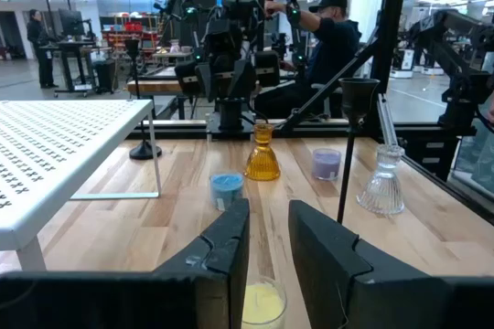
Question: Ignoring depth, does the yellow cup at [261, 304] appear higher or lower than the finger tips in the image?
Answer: lower

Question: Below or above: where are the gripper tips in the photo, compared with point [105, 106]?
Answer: below

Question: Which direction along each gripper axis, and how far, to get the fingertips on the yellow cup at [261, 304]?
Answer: right: 0.3 cm / down: 13.3 cm / forward: 9.2 cm

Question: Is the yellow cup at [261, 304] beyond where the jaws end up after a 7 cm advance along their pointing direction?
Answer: yes

